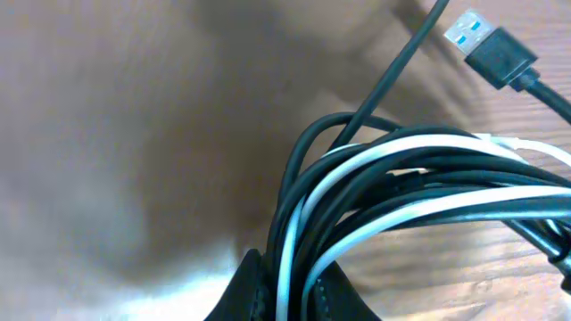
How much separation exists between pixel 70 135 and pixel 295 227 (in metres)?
0.094

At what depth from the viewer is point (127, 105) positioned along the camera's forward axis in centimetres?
11.3

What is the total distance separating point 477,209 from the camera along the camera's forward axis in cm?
7.0

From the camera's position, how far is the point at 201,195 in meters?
0.119

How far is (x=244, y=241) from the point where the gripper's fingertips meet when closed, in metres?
0.033

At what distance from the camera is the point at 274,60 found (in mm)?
126

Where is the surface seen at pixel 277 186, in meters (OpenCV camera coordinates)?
(-0.005, 0.011, 0.127)

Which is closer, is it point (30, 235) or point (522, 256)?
point (30, 235)

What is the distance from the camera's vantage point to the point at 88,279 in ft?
0.361

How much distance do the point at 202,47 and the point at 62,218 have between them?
0.085m

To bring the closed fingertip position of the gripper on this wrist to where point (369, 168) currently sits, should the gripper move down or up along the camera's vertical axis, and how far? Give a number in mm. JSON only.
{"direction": "up", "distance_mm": 32}

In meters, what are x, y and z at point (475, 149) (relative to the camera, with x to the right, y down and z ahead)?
(0.053, -0.003, 0.082)

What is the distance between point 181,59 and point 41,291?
0.336 ft

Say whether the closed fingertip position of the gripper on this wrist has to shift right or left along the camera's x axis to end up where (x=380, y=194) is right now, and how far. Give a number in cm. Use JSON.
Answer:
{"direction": "right", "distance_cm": 2.7}

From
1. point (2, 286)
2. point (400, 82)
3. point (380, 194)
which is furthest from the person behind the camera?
point (400, 82)

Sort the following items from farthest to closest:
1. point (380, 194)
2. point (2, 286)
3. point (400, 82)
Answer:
point (400, 82)
point (2, 286)
point (380, 194)

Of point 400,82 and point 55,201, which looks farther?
point 400,82

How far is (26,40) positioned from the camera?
105mm

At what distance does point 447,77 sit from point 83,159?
16.9 centimetres

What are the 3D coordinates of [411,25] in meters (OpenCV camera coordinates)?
(0.061, -0.067, 0.142)

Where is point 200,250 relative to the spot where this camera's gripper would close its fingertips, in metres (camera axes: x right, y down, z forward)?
(-0.036, 0.003, 0.024)

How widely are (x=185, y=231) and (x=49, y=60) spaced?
82 millimetres

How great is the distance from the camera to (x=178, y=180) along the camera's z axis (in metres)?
0.117

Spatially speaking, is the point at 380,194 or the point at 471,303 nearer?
the point at 380,194

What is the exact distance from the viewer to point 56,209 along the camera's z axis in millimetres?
107

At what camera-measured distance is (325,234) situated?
0.247 ft

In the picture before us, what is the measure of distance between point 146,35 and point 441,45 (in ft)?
0.453
